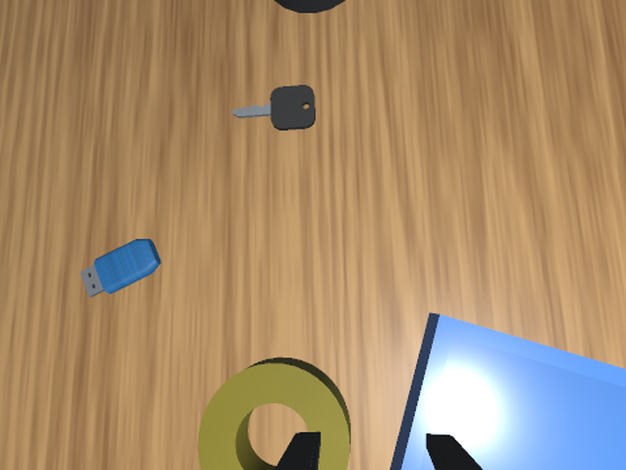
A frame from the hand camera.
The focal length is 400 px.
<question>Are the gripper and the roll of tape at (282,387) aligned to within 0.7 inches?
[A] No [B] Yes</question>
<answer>A</answer>
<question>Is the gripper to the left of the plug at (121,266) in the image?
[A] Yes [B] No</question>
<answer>B</answer>
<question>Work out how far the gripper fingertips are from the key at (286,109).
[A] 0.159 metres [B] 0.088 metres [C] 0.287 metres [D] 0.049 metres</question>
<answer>A</answer>
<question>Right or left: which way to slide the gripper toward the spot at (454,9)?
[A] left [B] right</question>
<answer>B</answer>
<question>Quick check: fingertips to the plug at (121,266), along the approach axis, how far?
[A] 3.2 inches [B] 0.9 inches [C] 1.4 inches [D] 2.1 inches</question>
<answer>D</answer>
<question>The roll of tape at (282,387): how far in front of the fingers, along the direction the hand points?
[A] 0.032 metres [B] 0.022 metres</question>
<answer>A</answer>
